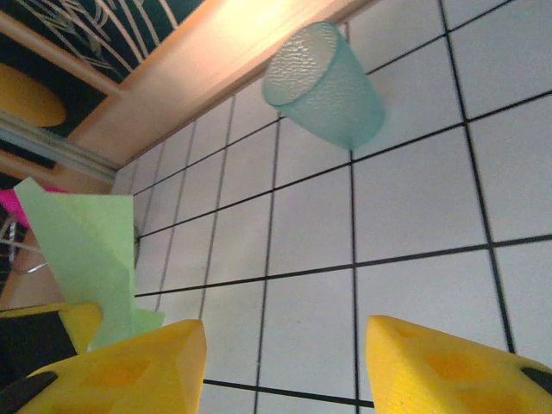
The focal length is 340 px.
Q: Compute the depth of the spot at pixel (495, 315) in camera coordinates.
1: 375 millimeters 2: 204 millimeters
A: 2
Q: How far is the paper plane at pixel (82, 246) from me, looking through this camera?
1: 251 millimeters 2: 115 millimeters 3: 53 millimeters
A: 1
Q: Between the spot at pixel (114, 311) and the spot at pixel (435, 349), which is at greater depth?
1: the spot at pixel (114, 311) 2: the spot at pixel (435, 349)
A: 1
